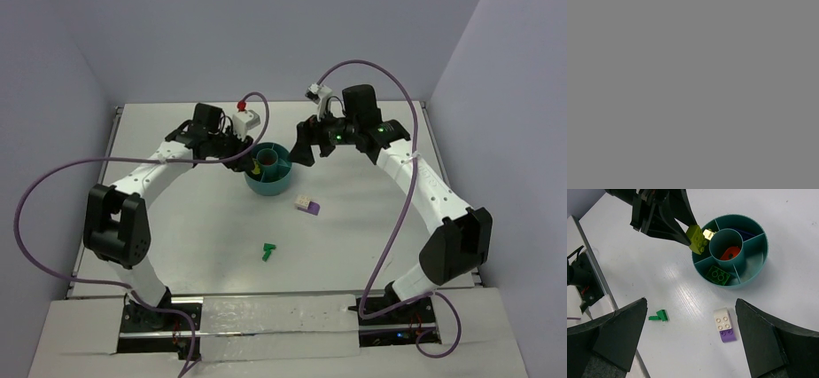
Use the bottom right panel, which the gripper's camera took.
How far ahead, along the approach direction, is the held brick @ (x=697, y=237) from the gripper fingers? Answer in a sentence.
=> Depth-wise, along the approach, the held brick @ (x=697, y=237) lies in front of the fingers by 15.9 cm.
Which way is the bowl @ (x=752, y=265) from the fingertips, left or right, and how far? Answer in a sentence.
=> Centering the tool tip on the bowl @ (x=752, y=265) calls for a sideways translation of 13.3 cm right.
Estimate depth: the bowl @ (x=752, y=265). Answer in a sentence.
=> Relative to the camera, the bowl @ (x=752, y=265) sits at a depth of 35.8 cm.
